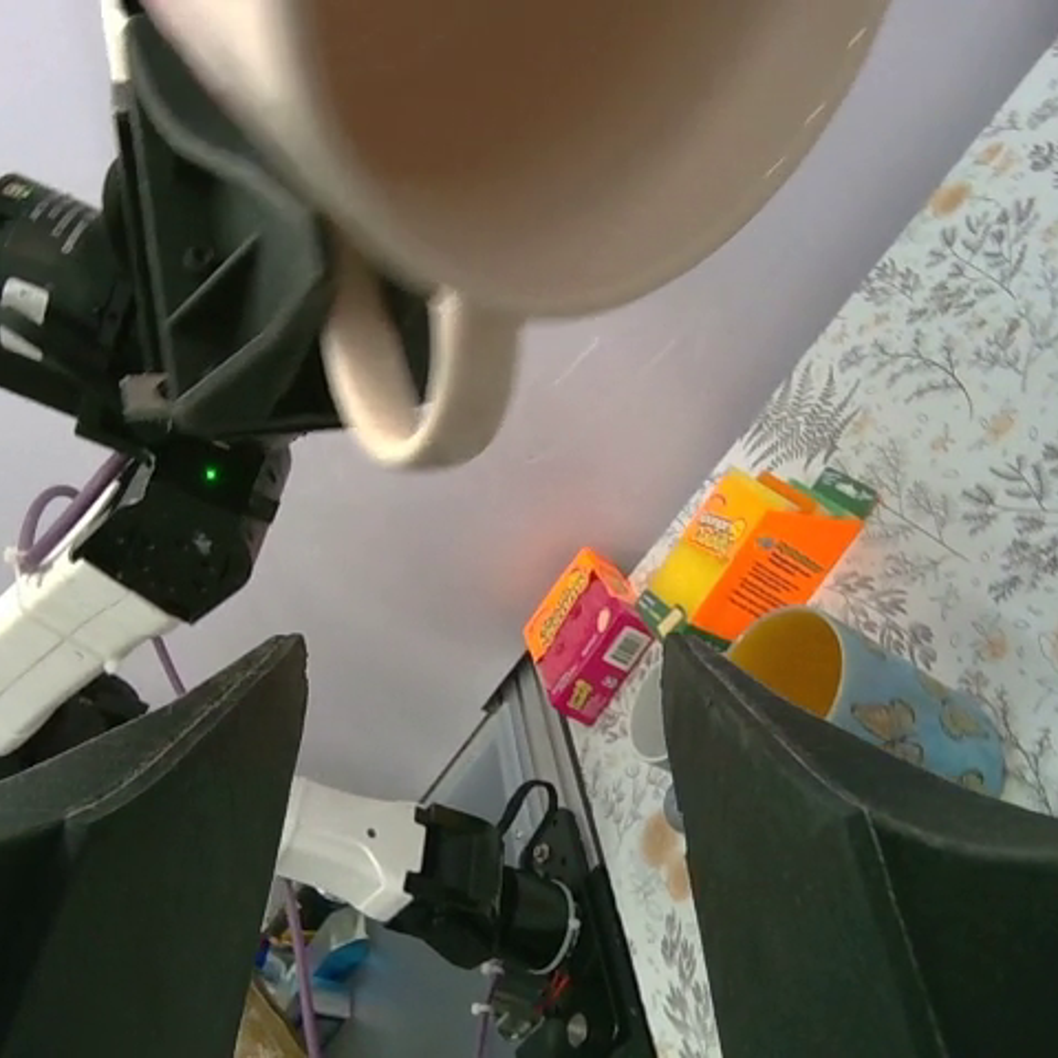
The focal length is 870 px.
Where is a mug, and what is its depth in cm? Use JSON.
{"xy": [801, 651], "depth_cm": 42.1}
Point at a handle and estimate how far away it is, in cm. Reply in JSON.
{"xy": [448, 430], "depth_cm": 12.8}
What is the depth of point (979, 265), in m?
0.581
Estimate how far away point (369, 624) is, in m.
0.855
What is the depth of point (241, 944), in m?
0.111
